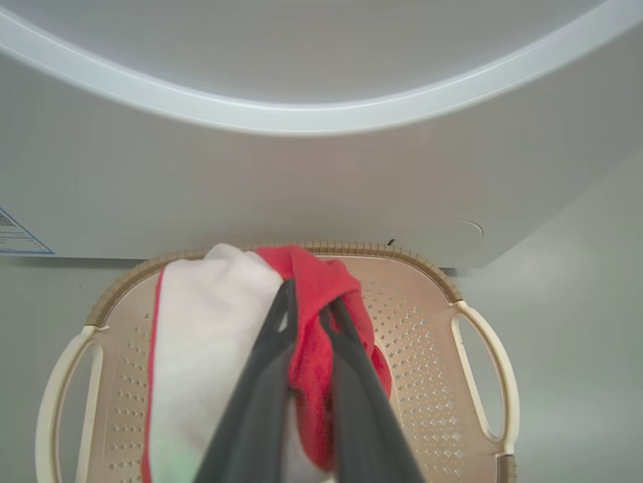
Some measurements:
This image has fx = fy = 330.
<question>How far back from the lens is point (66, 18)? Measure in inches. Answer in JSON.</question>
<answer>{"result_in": 6.3}</answer>
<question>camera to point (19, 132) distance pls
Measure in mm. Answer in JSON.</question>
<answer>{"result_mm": 198}</answer>
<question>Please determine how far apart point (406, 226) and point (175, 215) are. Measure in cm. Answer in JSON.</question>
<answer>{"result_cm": 22.2}</answer>
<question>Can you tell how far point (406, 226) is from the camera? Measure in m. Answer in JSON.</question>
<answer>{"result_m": 0.335}</answer>
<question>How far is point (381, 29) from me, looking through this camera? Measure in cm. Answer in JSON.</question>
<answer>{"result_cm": 17.8}</answer>
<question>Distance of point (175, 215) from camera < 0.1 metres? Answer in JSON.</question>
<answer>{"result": false}</answer>
